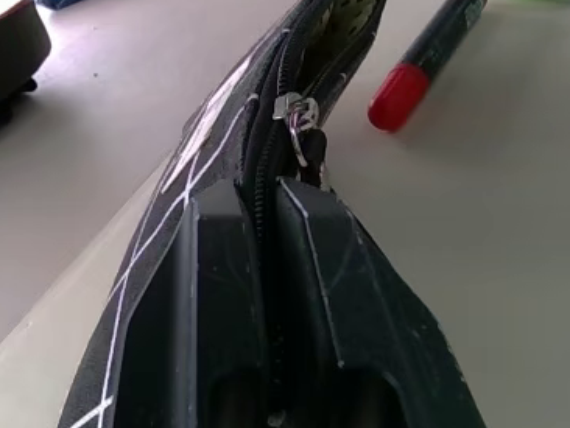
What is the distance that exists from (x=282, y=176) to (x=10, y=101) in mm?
384

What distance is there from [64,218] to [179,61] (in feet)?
0.520

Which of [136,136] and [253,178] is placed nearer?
[253,178]

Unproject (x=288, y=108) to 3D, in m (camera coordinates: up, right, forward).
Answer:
(0.020, 0.000, 0.118)

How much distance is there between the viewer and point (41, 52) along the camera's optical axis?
1.265ft

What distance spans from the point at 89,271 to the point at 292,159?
157 mm

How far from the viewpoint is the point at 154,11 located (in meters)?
0.501

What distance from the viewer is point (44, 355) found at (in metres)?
0.209

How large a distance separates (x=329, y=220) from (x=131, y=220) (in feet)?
0.647

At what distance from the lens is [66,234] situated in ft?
0.871

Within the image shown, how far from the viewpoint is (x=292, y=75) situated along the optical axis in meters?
0.131

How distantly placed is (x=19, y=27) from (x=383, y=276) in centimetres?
36.7

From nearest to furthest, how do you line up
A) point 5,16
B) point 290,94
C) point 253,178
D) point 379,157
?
1. point 253,178
2. point 290,94
3. point 379,157
4. point 5,16

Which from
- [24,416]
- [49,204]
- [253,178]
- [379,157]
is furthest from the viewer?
[49,204]

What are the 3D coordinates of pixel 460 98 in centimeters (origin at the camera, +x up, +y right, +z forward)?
(4.8, 7.2, 26.4)

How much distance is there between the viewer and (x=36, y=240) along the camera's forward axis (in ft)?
0.880

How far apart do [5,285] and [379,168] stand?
0.160m

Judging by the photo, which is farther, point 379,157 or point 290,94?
point 379,157

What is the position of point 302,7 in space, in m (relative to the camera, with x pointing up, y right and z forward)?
(0.054, 0.004, 0.159)

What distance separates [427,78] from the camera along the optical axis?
26.4cm

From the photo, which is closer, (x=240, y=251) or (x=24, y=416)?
(x=240, y=251)

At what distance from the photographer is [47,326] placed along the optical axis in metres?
0.221

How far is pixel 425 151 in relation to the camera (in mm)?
241
